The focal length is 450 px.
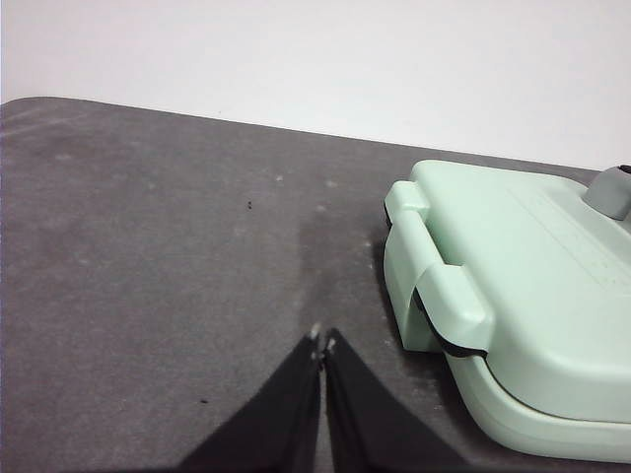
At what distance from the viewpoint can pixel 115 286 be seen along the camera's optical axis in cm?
32.7

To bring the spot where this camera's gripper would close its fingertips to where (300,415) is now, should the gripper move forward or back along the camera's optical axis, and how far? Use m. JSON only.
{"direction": "back", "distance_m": 0.041}

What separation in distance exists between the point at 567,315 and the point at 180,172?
1.365 ft

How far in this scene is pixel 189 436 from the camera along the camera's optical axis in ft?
0.773

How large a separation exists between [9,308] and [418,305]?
26.2 centimetres

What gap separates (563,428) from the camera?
21.3 centimetres

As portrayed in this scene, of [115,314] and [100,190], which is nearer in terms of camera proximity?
[115,314]

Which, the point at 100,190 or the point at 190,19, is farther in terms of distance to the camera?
the point at 190,19

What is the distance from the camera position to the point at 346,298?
14.05 inches

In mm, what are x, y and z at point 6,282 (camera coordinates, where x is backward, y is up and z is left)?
(-312, -32, 220)

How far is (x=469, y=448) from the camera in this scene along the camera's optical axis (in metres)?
0.255

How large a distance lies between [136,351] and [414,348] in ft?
0.594

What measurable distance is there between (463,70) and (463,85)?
0.022 metres

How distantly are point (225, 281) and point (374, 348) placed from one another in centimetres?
12.6

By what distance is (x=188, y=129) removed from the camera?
0.639m

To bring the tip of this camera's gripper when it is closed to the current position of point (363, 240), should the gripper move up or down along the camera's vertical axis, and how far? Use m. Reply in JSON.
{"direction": "up", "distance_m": 0.026}

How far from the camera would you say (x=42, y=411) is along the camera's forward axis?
9.22 inches

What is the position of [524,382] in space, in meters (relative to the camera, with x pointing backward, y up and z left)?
(-0.209, -0.068, -0.093)

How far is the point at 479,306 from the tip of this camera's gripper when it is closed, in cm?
13.7

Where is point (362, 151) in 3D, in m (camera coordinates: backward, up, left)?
(-0.674, 0.129, -0.059)

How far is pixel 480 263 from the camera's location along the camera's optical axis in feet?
0.860

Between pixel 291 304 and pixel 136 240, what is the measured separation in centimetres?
14.7

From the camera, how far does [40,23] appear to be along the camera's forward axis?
0.620 meters

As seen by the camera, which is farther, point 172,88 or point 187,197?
point 172,88

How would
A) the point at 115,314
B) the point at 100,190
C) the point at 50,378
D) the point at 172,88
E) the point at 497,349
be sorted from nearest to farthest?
1. the point at 497,349
2. the point at 50,378
3. the point at 115,314
4. the point at 100,190
5. the point at 172,88

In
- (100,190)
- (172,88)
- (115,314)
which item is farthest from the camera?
(172,88)

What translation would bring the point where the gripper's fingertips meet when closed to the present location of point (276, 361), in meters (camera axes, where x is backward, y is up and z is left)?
(-0.165, -0.050, 0.031)
